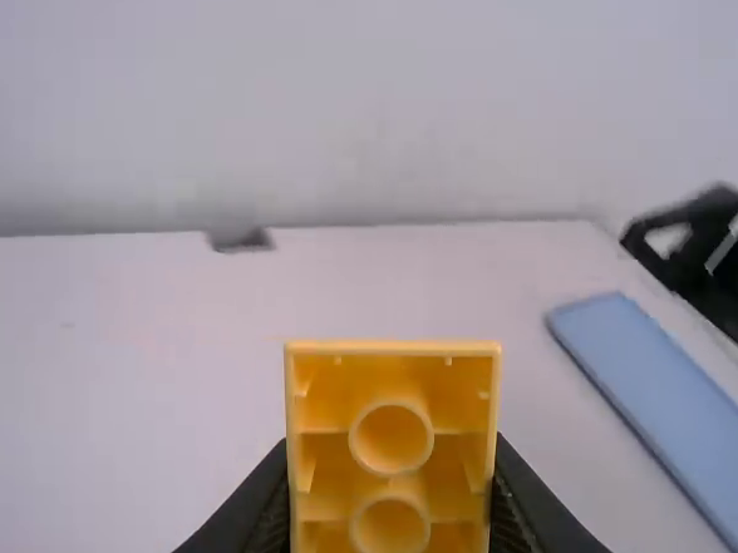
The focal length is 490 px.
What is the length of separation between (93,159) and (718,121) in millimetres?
975

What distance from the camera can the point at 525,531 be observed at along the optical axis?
0.194 ft

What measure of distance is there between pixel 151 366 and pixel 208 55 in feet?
0.772

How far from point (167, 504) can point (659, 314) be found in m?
0.832

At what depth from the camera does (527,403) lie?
0.508 metres

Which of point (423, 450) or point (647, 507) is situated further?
point (647, 507)

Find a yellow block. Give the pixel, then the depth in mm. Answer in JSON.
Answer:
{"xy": [392, 463], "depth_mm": 75}

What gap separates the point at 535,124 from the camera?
2.218ft

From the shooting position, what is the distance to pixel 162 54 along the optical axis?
0.358m

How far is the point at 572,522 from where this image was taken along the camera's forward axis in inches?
2.35

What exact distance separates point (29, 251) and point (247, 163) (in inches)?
7.51

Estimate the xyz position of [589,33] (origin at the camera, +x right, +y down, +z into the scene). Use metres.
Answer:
(0.272, -0.300, 0.594)

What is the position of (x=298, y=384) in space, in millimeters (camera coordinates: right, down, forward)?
(-11, 16, 75)

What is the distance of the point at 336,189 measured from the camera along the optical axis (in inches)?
22.09

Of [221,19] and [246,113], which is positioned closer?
[221,19]

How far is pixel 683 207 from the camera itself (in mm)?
259

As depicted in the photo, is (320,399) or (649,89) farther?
(649,89)

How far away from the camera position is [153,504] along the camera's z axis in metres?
0.290
